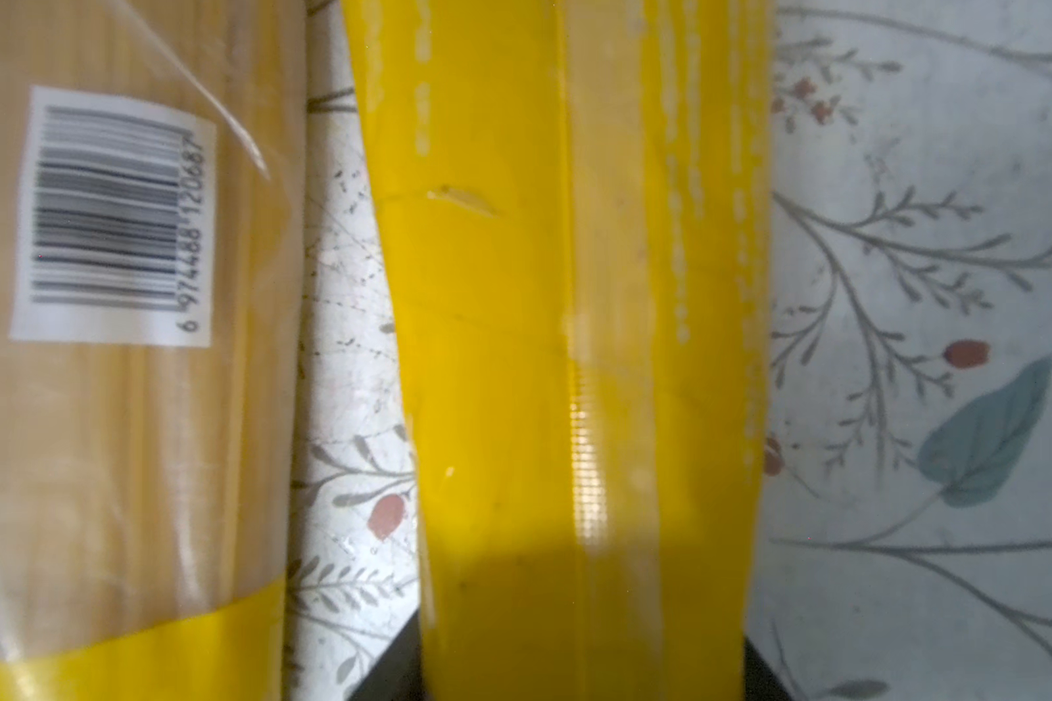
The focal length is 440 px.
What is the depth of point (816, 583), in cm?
9.4
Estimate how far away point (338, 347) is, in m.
0.103
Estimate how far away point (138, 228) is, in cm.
7.6
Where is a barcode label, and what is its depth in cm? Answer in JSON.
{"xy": [116, 200], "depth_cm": 7.4}
